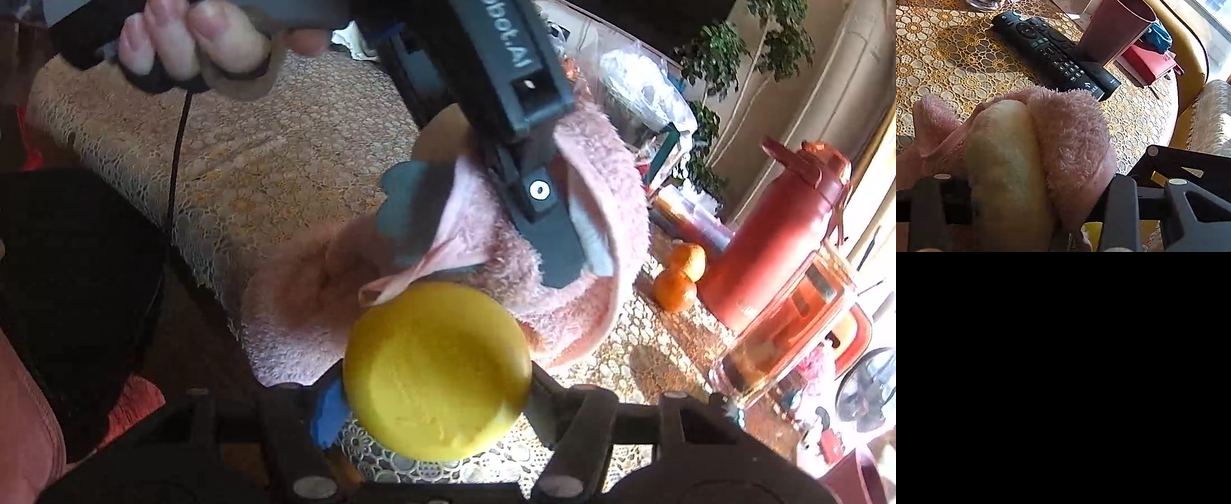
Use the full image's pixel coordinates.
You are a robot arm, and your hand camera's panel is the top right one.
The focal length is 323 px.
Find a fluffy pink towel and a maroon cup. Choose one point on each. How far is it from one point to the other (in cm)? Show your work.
Fluffy pink towel: pixel (1067, 138), depth ≈ 10.8 cm
Maroon cup: pixel (1114, 25), depth ≈ 39.3 cm
Offset in the image plane ≈ 13.6 cm
Depth offset = 39.3 − 10.8 = 28.5 cm
Total distance = √(offset in the image plane² + depth offset²) = √(13.6² + 28.5²) = 31.6 cm
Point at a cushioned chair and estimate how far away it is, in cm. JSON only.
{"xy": [1230, 125], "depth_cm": 66.3}
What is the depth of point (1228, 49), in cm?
223.8
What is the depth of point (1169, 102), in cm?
48.0
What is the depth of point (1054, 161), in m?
0.10
